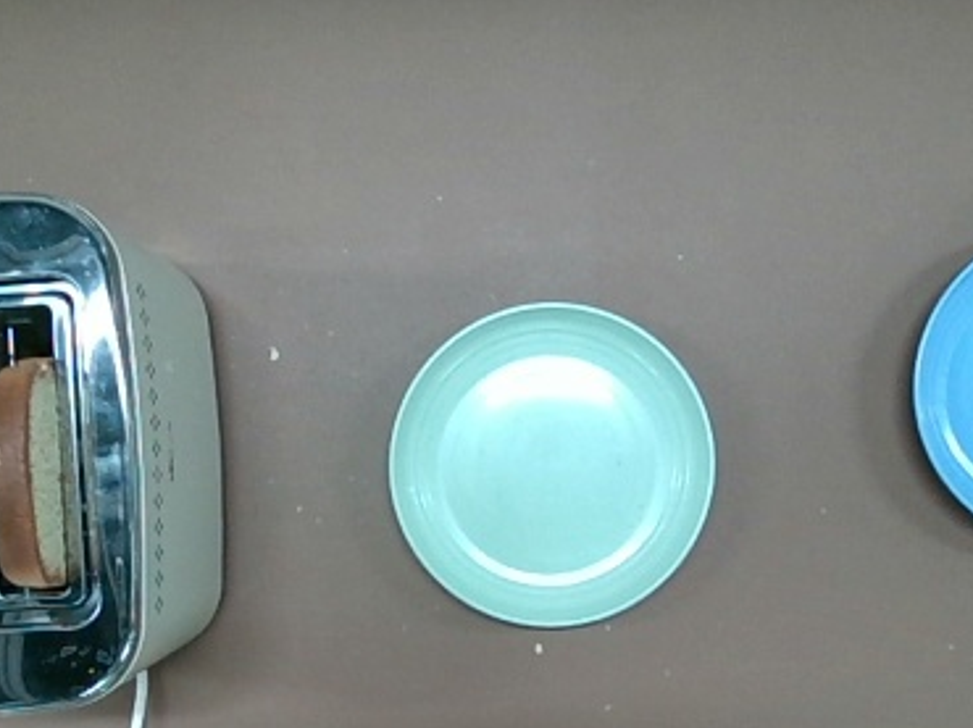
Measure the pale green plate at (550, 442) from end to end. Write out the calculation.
True size ≈ 19.8 cm
Opposite edges: (438, 580), (667, 351)
Size in the image = √((667 − 438)² + (580 − 351)²) = 324 px
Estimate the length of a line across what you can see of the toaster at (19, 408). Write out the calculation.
True size ≈ 24.4 cm
Opposite edges: (13, 196), (29, 708)
Size in the image = √((29 − 13)² + (708 − 196)²) = 512 px
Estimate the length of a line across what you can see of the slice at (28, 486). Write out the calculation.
True size ≈ 10.1 cm
Opposite edges: (28, 361), (28, 587)
Size in the image = 587 − 361 = 226 px
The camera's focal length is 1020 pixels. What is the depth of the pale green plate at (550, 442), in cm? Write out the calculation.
Distance = focal length × true size / size in the image = 1020 × 19.8 / 324 = 62.3 cm
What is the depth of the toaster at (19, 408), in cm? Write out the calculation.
Distance = focal length × true size / size in the image = 1020 × 24.4 / 512 = 48.6 cm
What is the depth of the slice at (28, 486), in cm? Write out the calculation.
Distance = focal length × true size / size in the image = 1020 × 10.1 / 226 = 45.6 cm
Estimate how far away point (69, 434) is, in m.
0.474
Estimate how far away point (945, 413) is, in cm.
61.8
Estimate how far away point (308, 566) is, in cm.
65.9
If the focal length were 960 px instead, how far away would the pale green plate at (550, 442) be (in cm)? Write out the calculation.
Distance = focal length × true size / size in the image = 960 × 19.8 / 324 = 58.7 cm
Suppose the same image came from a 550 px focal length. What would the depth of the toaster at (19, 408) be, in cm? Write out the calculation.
Distance = focal length × true size / size in the image = 550 × 24.4 / 512 = 26.2 cm
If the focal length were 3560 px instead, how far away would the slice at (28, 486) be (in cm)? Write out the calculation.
Distance = focal length × true size / size in the image = 3560 × 10.1 / 226 = 159.1 cm
